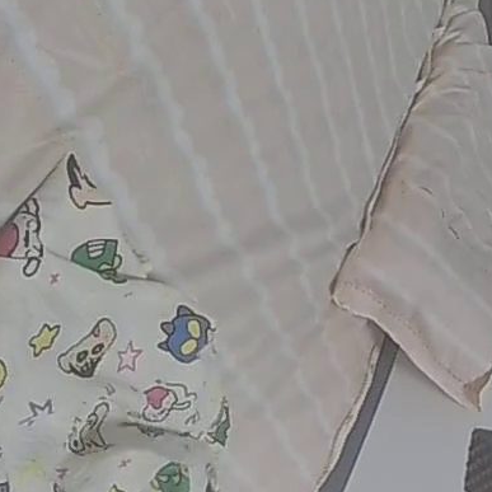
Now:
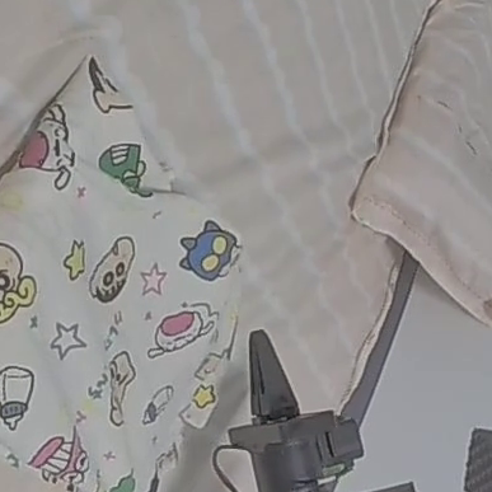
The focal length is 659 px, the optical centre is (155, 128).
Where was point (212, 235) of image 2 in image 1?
[188, 319]
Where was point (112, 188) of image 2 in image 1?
[86, 277]
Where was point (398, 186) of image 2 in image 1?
[379, 271]
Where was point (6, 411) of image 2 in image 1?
out of view
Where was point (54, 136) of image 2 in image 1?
[25, 227]
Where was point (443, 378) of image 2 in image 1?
[422, 460]
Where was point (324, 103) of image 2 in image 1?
[307, 192]
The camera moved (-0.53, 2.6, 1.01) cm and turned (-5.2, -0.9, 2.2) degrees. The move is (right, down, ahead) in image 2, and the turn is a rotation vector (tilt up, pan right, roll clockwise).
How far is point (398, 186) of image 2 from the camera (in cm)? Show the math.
Same point in image 1: (379, 271)
Lens distortion: too large to triangulate
Depth by eye ≈ 88.4 cm
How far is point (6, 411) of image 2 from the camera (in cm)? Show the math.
Same point in image 1: out of view, so can't triangulate
Depth by eye ≈ 32.9 cm
